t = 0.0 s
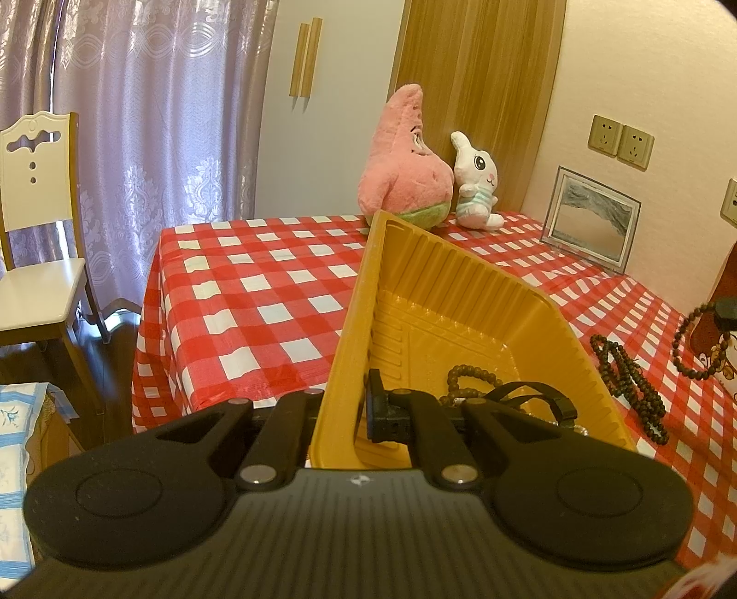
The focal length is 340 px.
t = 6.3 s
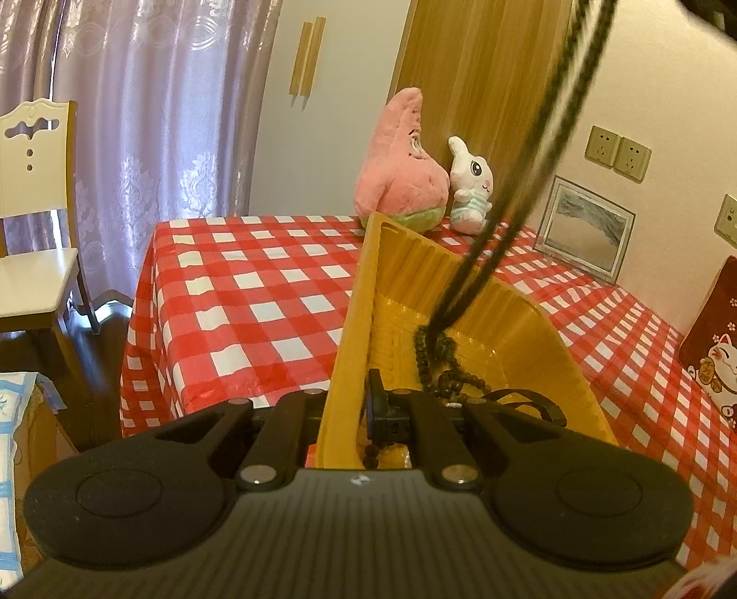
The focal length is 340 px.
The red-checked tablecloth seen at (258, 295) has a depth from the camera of 329 mm.
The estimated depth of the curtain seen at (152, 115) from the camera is 943 mm.
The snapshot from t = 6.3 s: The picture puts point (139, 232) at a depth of 1125 mm.
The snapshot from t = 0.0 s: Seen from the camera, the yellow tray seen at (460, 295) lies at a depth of 325 mm.
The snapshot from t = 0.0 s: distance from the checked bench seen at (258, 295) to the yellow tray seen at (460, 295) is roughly 199 mm
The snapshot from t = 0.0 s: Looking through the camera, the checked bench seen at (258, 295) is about 332 mm away.
